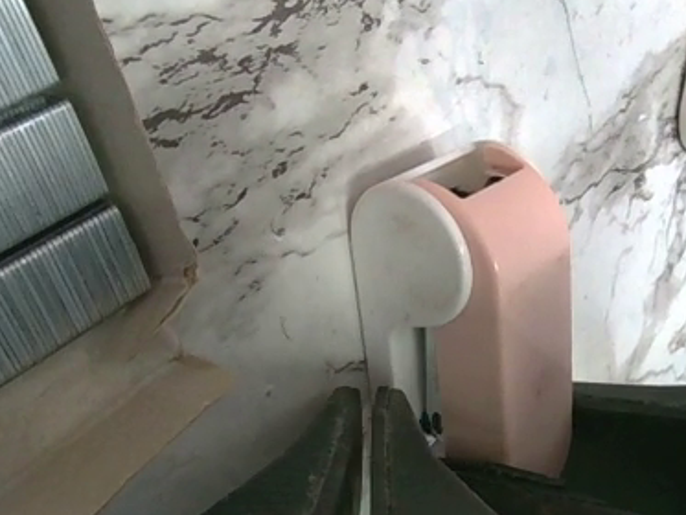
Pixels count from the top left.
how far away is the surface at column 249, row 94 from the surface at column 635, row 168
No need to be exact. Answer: 0.14 metres
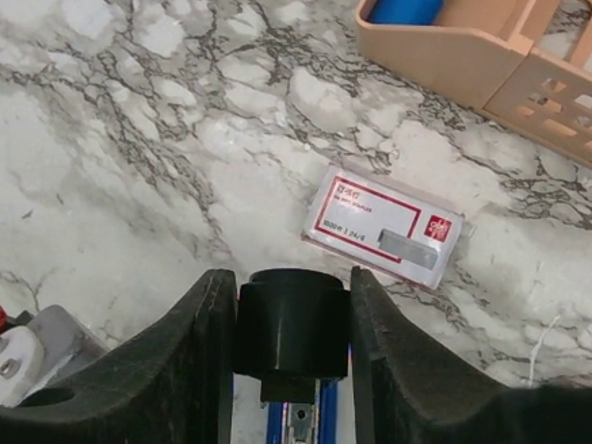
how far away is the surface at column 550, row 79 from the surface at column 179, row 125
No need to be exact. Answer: 0.18 metres
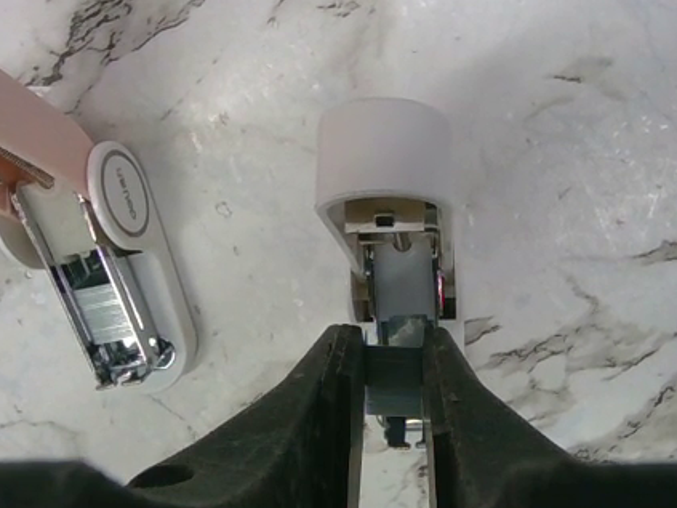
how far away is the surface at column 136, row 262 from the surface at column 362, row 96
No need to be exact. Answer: 0.07 metres
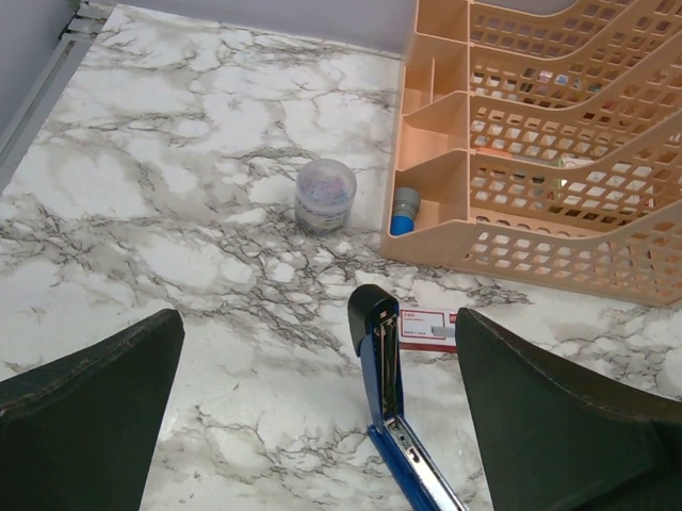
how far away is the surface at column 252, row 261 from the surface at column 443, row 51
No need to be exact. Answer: 0.32 metres
